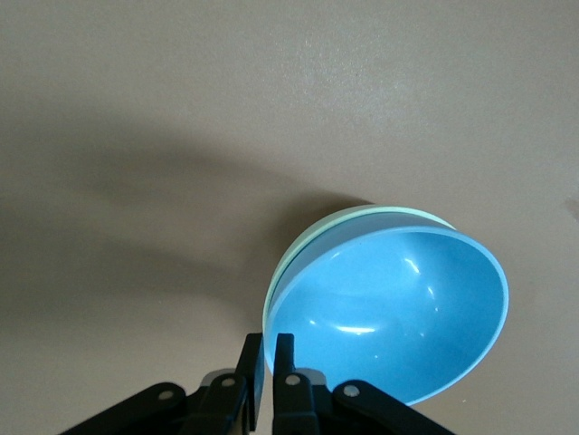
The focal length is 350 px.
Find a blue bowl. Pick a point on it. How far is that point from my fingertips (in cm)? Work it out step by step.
Where the fingertips would meet: at (270, 354), depth ≈ 16.4 cm
Blue bowl: at (391, 301), depth ≈ 22.2 cm
Ahead = object depth - fingertip depth = 22.2 - 16.4 = 5.8 cm
Right of the fingertips ≈ 7.3 cm
Down from the fingertips ≈ -1.2 cm
Total distance = √(ahead² + right² + down²) = √(5.8² + 7.3² + (-1.2)²) = 9.4 cm
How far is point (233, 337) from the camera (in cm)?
25.9
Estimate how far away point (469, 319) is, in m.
0.190
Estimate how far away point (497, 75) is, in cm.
22.4
